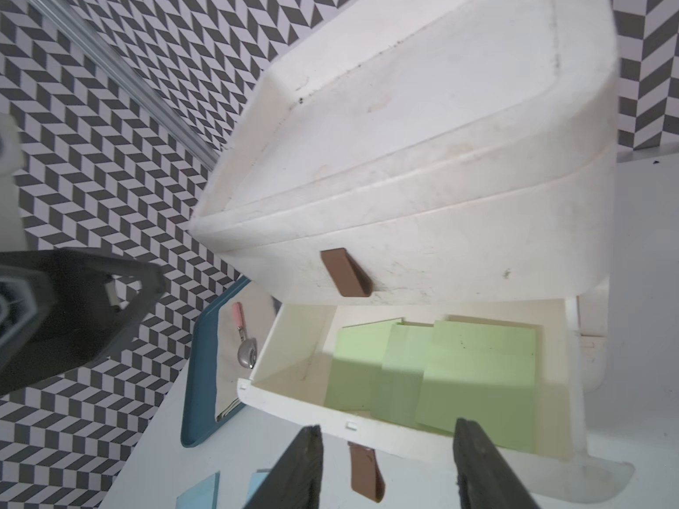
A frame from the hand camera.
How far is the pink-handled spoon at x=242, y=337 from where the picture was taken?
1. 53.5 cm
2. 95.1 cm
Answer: 1.
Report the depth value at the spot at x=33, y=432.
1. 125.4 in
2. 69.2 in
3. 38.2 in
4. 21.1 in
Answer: 4.
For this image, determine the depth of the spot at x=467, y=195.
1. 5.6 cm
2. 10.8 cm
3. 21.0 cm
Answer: 2.
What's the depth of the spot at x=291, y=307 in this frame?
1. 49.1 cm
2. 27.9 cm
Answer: 2.
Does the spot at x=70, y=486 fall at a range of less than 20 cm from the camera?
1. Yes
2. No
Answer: 2.
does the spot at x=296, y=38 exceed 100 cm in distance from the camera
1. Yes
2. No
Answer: 2.
